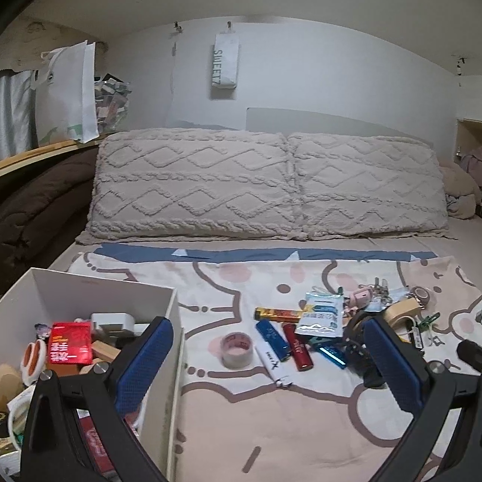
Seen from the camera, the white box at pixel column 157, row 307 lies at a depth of 254 mm.
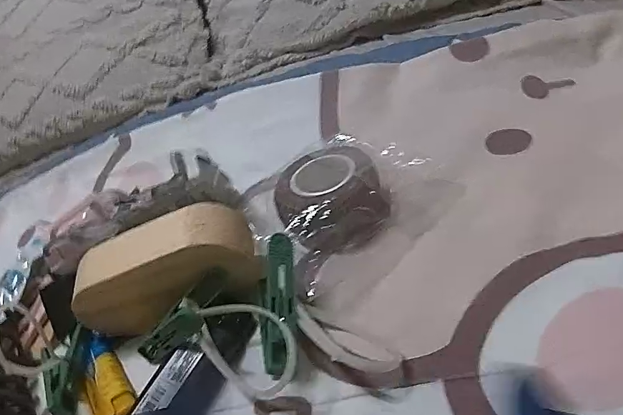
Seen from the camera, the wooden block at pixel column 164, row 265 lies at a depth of 159 mm.
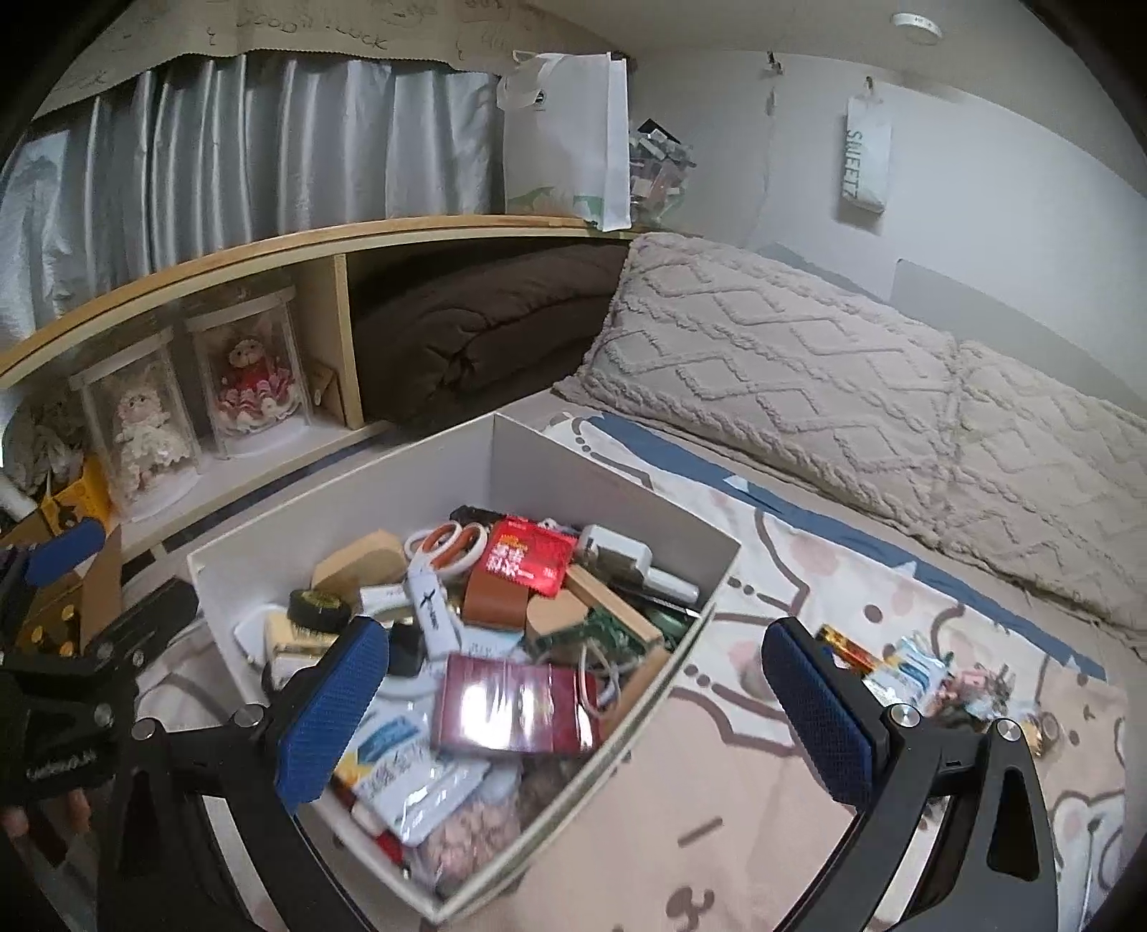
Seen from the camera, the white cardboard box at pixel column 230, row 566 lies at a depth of 234 mm.
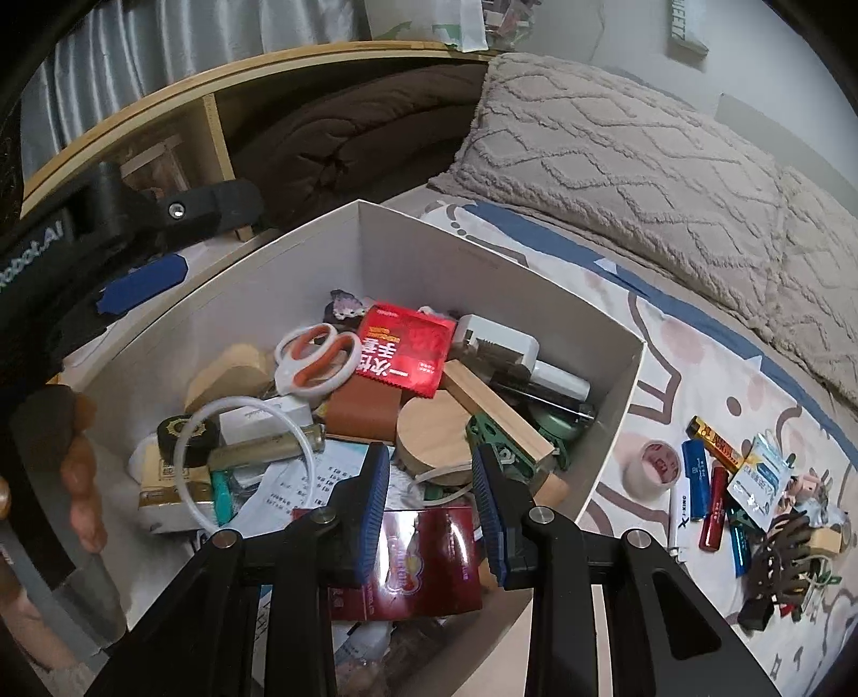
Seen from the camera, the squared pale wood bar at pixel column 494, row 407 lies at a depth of 203 mm.
